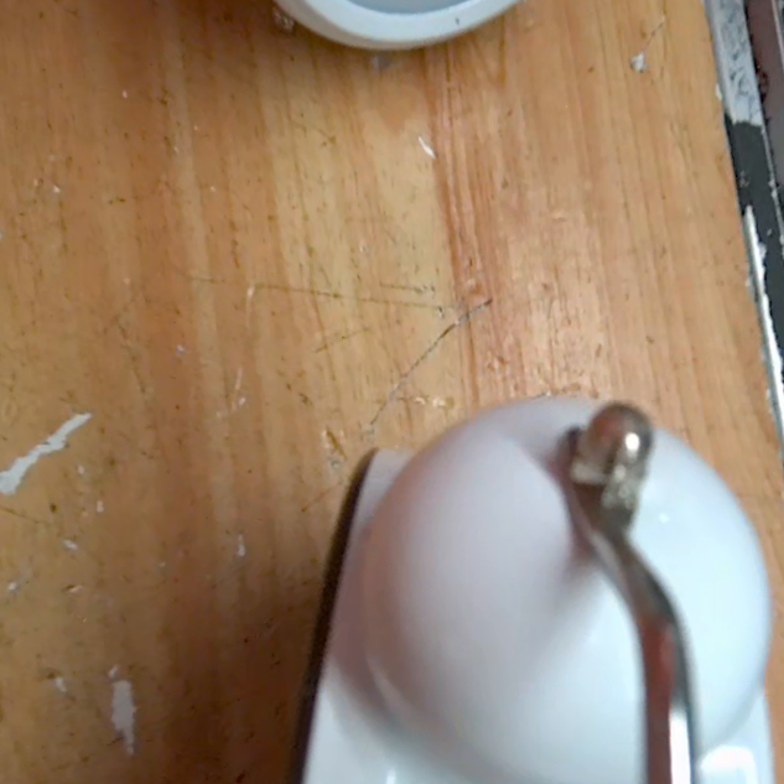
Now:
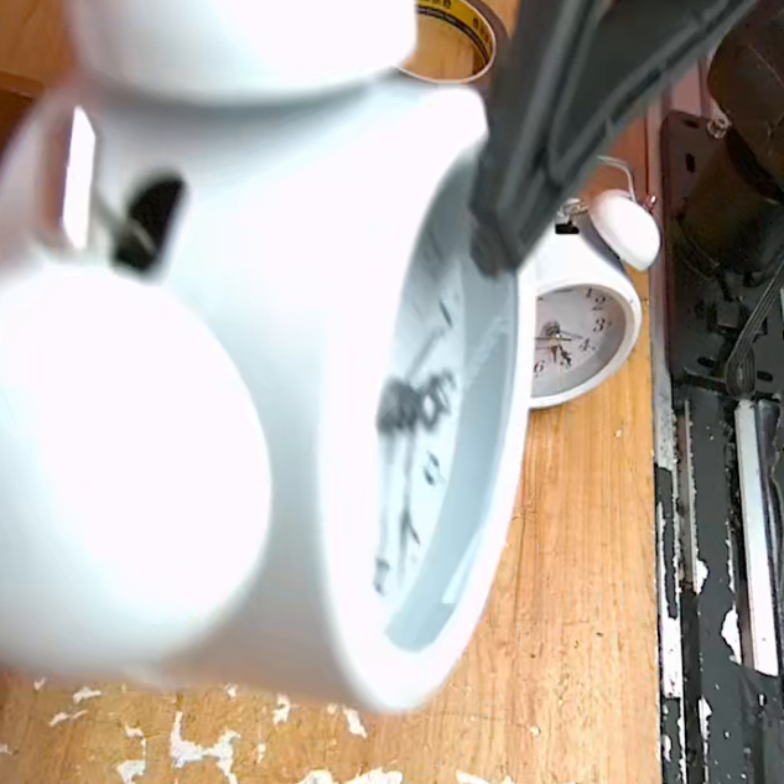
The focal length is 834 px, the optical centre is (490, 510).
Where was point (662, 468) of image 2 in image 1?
[739, 125]
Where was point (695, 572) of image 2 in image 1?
out of view
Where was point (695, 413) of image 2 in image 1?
out of view
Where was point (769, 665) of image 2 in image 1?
out of view
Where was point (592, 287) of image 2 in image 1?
out of view
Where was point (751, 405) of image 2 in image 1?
out of view
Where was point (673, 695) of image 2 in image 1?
out of view
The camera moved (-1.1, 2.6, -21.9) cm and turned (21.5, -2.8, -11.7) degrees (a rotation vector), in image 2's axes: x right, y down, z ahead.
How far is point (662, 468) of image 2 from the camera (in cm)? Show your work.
Same point in image 1: (739, 125)
Lens distortion: small, but non-square pixels can throw off triangulation
Depth ~ 42.6 cm
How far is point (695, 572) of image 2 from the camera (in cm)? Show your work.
Same point in image 1: out of view, so can't triangulate
Depth ~ 40.5 cm
